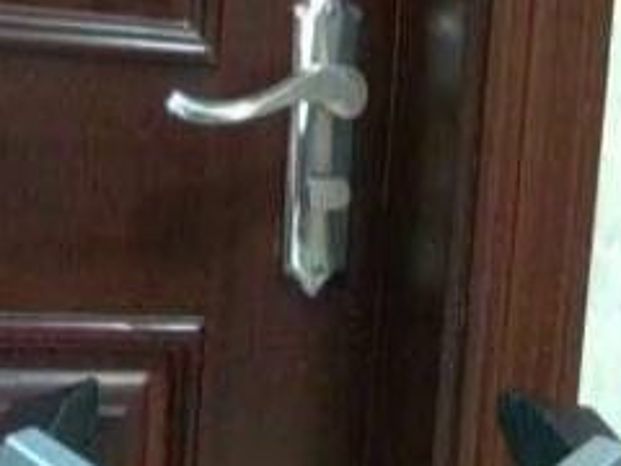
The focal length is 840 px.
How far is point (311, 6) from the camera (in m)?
0.526
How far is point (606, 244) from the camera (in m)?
0.480
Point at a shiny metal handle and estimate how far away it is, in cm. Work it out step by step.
Position in the image: (335, 86)
Edges: (166, 102), (365, 90)
Apparent size = sqrt((365 - 166)^2 + (102 - 90)^2) = 199 px
Physical size: about 12.3 cm
Distance = focal length * physical size / apparent size = 840 * 12.3 / 199 = 51.9 cm
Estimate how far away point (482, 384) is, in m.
0.457
